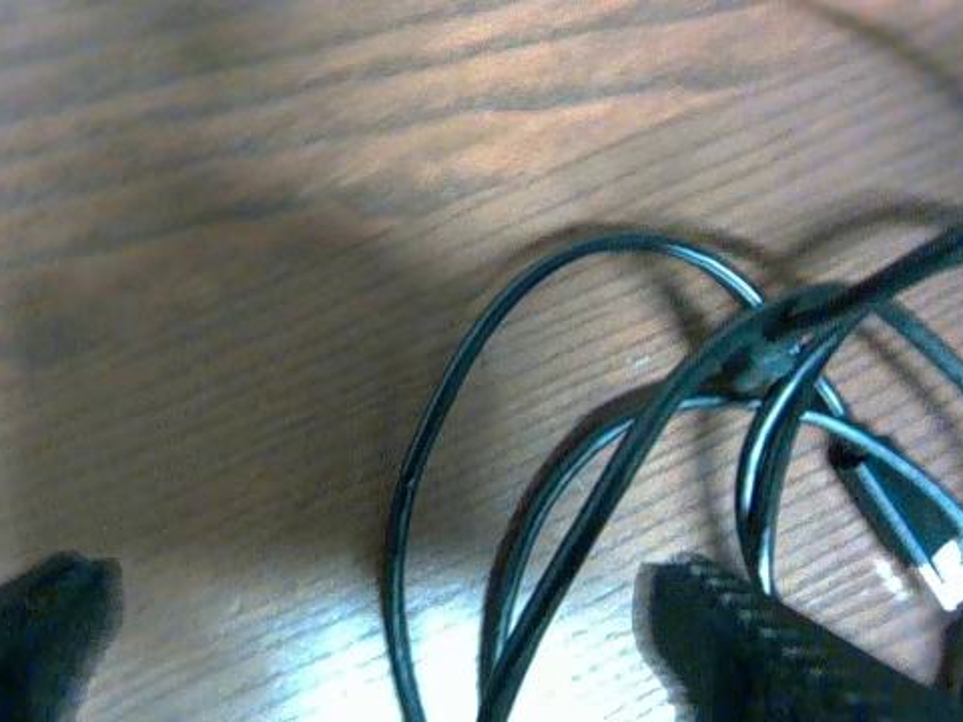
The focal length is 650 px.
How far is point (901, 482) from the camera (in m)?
0.15
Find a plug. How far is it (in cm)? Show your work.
Location: (907, 522)
Edges: (880, 540), (925, 497)
Size in the image = sqrt((925 - 880)^2 + (540 - 497)^2) = 62 px
Real size: about 1.4 cm
Distance = focal length * real size / size in the image = 650 * 1.4 / 62 = 14.7 cm
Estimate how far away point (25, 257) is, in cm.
14.4
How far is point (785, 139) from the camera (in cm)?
16.8
